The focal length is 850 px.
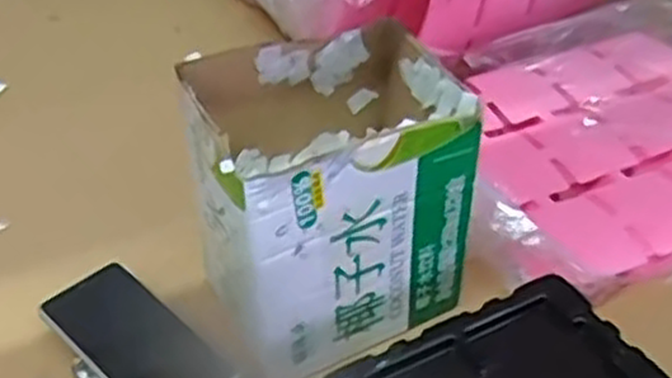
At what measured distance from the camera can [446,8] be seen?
3.021ft

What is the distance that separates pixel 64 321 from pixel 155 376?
0.293ft

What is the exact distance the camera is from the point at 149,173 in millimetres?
894

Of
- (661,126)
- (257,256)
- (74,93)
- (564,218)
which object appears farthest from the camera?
(74,93)

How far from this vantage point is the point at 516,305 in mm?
624

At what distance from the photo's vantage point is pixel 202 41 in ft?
3.412

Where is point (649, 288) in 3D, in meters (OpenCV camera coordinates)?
(0.259, 0.082, 0.699)

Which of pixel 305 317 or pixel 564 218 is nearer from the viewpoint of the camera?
pixel 305 317

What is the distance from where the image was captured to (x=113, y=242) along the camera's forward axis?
0.829 metres

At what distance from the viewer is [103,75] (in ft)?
3.296

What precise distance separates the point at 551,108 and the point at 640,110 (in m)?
0.087

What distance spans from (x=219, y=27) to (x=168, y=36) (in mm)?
66

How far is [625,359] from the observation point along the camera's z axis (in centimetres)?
58.1

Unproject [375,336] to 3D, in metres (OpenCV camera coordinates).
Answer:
(0.031, 0.116, 0.660)

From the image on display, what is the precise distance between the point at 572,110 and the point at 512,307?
1.050 feet

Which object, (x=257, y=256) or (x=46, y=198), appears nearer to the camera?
(x=257, y=256)

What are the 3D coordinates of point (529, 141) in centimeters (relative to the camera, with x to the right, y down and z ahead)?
(19.0, -4.7, 83.5)

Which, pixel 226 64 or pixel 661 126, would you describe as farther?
pixel 661 126

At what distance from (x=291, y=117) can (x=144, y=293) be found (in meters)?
0.187

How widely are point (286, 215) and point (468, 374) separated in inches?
6.66

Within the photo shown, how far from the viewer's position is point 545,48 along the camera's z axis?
0.926m

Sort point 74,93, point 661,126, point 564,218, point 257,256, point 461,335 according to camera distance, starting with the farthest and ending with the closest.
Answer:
point 74,93 > point 661,126 > point 564,218 > point 461,335 > point 257,256

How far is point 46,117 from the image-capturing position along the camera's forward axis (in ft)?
3.128
